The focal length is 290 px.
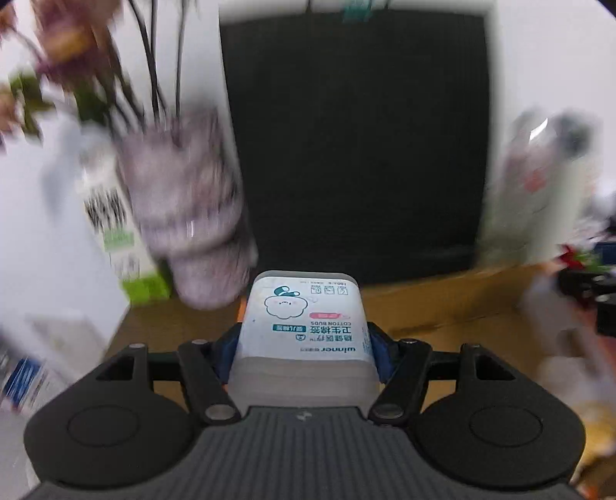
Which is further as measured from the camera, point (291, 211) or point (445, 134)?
point (291, 211)

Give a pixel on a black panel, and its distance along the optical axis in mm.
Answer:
(358, 134), 235 mm

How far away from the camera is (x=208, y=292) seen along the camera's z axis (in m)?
0.343

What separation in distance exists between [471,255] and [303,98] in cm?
24.4

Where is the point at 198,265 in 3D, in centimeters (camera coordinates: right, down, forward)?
(-12.6, 0.9, 32.0)

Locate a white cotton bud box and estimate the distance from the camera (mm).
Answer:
(304, 319), 125 mm

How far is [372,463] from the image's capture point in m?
0.043

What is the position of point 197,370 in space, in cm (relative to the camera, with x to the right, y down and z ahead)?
(-3.3, 3.4, 7.7)

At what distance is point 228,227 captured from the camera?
30.6 cm

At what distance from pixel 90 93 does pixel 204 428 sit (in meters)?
0.299

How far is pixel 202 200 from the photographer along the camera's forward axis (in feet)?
0.902

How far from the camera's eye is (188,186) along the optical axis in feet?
0.853

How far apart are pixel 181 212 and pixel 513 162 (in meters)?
0.430

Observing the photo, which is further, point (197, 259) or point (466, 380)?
point (197, 259)

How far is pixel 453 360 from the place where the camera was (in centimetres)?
8.4

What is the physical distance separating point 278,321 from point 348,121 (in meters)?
0.188

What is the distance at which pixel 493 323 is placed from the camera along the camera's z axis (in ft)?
0.858

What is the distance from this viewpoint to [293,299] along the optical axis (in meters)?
0.136

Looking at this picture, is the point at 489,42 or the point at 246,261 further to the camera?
the point at 246,261

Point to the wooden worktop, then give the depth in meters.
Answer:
(443, 304), 0.264 meters
